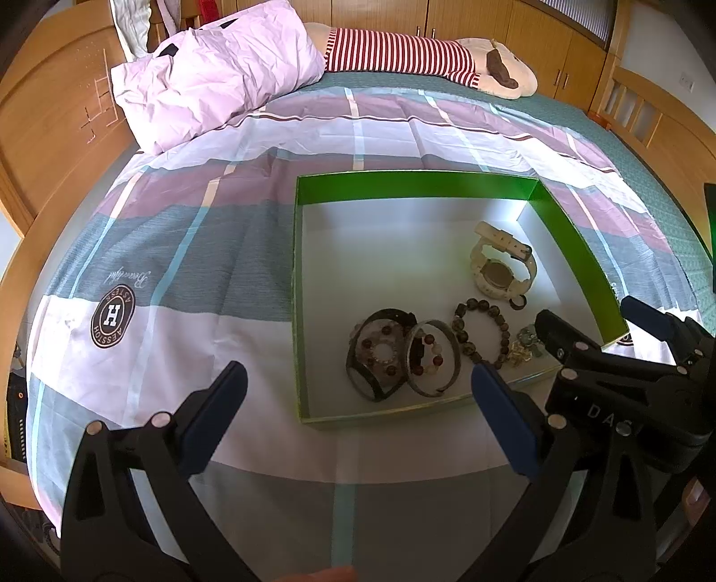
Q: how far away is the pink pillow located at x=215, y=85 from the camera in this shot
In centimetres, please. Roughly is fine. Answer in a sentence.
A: The camera depth at the pink pillow located at x=215, y=85 is 40 cm.
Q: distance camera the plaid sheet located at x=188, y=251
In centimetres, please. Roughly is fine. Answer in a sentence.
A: The plaid sheet located at x=188, y=251 appears at a camera distance of 27 cm.
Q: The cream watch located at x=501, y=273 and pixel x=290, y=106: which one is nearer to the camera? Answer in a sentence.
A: Of the cream watch located at x=501, y=273 and pixel x=290, y=106, the one in front from the camera's view is the cream watch located at x=501, y=273.
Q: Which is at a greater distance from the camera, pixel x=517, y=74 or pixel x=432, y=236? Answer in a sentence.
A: Comparing pixel x=432, y=236 and pixel x=517, y=74, the more distant object is pixel x=517, y=74.
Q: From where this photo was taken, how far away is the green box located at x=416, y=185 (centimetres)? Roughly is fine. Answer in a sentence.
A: Measured from the camera, the green box located at x=416, y=185 is 25 cm away.
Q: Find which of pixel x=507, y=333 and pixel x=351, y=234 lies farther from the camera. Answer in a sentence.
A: Ranking pixel x=507, y=333 and pixel x=351, y=234 by depth, the farther comes out as pixel x=351, y=234.
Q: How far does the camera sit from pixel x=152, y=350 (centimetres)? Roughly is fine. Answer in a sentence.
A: The distance between the camera and pixel x=152, y=350 comes out to 20 cm.
